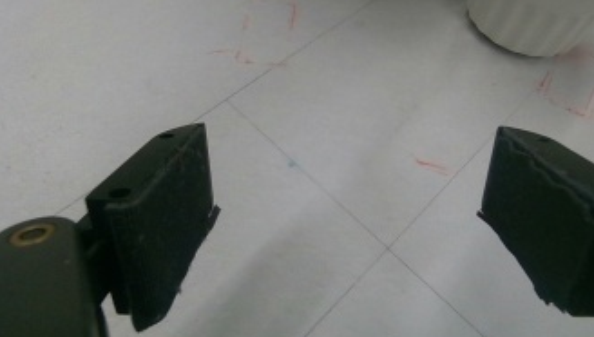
* **viewer distance to the spot at (323,305):** 0.130 metres
* **depth to the spot at (406,270):** 0.137 metres
* **lens-to-spot at (303,200) distance:** 0.150 metres
* **viewer distance to the spot at (24,252):** 0.069 metres
* **the spot at (582,111) depth beyond the spot at (263,247):** 0.035 metres
* **estimated 3D distance, the spot at (263,247) to the spot at (303,200):** 0.024 metres
* **range to the spot at (500,149):** 0.092 metres
* **the spot at (500,149) to the spot at (24,252) straight line:** 0.100 metres
